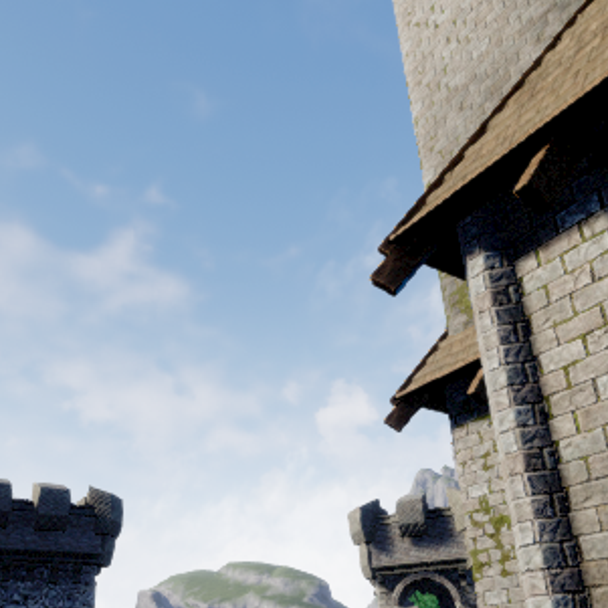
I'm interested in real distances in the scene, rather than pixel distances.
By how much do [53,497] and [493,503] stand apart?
74.7ft

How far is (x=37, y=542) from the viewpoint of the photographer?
25514 mm

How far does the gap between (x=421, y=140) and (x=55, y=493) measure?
72.3 feet

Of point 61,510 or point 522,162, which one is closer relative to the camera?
point 522,162

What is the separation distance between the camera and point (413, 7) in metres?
13.8

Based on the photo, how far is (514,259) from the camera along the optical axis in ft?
20.1

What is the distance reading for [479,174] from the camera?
5941 millimetres

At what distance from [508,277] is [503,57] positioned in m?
6.61

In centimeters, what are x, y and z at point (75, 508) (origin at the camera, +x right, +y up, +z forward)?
(-1032, -926, 2726)

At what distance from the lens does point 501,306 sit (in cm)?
589

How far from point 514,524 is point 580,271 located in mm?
2111

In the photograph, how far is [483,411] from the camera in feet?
31.5

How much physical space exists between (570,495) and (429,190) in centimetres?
332

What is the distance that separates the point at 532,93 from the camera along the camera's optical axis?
6.83 metres

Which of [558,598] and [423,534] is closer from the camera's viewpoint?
[558,598]

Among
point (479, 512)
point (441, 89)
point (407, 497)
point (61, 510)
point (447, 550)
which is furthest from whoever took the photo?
point (407, 497)

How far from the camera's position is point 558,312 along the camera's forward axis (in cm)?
558

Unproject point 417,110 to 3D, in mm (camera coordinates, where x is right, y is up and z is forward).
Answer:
(2001, 3381, 12862)

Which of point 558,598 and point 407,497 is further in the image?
point 407,497

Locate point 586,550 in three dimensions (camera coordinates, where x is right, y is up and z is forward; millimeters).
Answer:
(2095, -1864, 4746)

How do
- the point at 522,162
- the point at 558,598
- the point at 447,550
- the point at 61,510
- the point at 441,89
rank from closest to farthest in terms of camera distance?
the point at 558,598
the point at 522,162
the point at 441,89
the point at 61,510
the point at 447,550

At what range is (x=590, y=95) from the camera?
529cm

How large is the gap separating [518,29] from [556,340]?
24.5 ft
